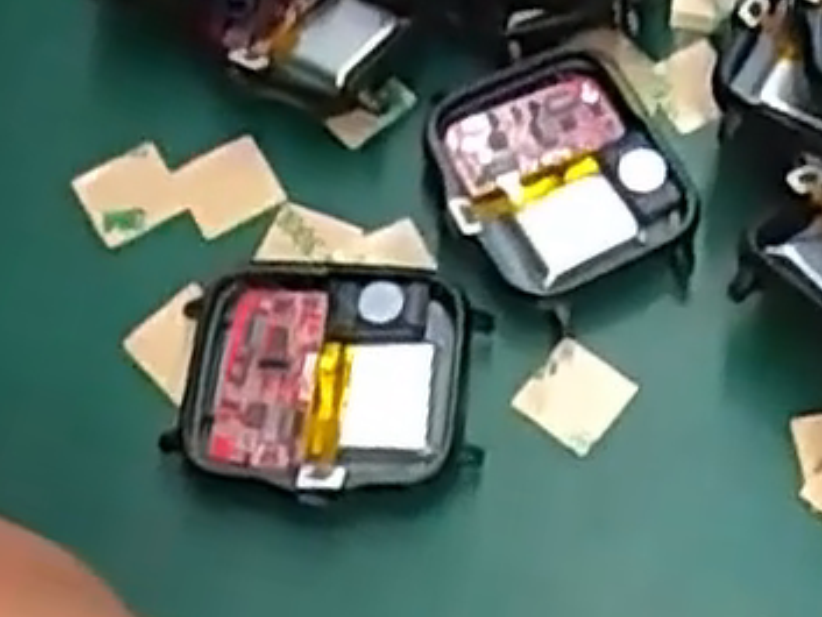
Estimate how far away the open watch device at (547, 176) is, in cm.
27.8
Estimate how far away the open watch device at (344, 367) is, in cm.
25.8
